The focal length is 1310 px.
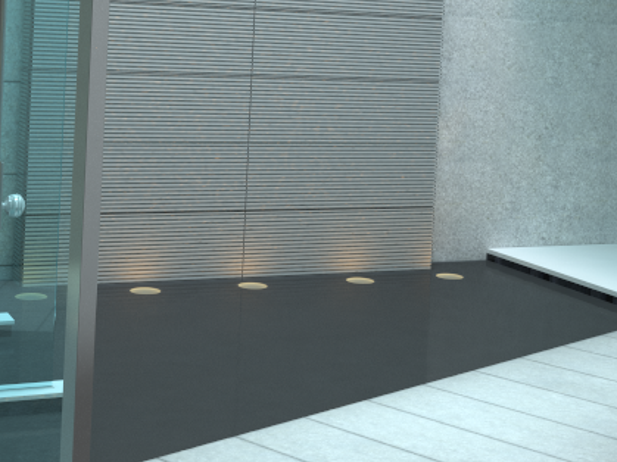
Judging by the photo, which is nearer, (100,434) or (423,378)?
(100,434)

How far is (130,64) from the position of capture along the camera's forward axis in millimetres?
5710

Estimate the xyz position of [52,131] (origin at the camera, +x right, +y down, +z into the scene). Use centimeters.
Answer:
(-46, -18, 236)

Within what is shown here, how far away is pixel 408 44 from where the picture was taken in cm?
625

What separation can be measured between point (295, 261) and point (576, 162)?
177cm

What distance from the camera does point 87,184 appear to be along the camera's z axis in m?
2.12

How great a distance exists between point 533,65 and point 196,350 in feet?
9.38

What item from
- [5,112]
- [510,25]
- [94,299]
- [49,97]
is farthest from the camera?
[510,25]

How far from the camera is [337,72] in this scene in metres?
6.13

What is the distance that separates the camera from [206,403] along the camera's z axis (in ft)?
13.6

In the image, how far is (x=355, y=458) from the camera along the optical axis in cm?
351

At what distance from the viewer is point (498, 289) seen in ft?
20.0

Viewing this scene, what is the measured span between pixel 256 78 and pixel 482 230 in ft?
5.17

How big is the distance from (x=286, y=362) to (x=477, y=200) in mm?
2392

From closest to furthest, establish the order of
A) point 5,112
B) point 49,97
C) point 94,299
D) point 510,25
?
1. point 94,299
2. point 49,97
3. point 5,112
4. point 510,25

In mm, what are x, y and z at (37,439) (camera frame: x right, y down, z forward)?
(-488, 371, 2454)

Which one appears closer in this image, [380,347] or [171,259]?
[380,347]

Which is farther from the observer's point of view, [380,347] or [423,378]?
[380,347]

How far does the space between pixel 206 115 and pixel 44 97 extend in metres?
3.49

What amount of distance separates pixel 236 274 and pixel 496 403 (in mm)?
2257

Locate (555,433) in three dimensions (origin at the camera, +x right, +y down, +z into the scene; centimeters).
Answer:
(70, 57, 378)

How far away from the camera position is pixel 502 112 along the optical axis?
675 centimetres

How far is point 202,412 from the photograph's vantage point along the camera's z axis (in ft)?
13.3
